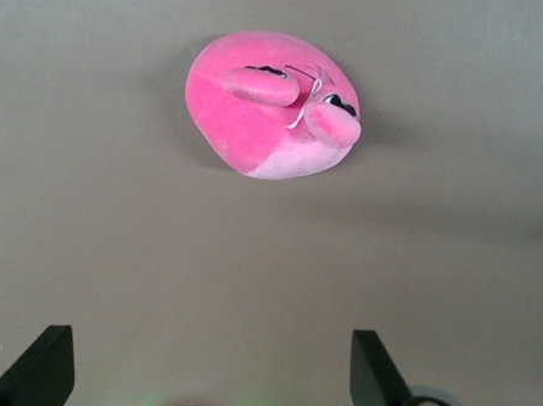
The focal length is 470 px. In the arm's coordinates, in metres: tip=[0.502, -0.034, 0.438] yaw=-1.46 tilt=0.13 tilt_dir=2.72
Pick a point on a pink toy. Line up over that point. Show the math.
Pink toy: at (263, 110)
Spot straight below the gripper: (252, 178)
Offset right in the image ≈ 0.013 m
Offset up in the image ≈ 0.073 m
Image right, in the arm's axes = (cos(yaw), sin(yaw)) = (cos(-1.46), sin(-1.46)) = (0.111, -0.994)
Image up, in the arm's axes = (-sin(yaw), cos(yaw)) = (0.994, 0.111)
Move = offset right × image right + offset up × image up = 0.013 × (0.111, -0.994) + 0.073 × (0.994, 0.111) = (0.074, -0.005) m
Goal = tip + move = (0.502, -0.034) + (0.074, -0.005) = (0.576, -0.039) m
Length of the move = √(0.074² + (-0.005)²) = 0.074 m
Lined up already (within 0.02 m)? 0.074 ≥ 0.02, so no
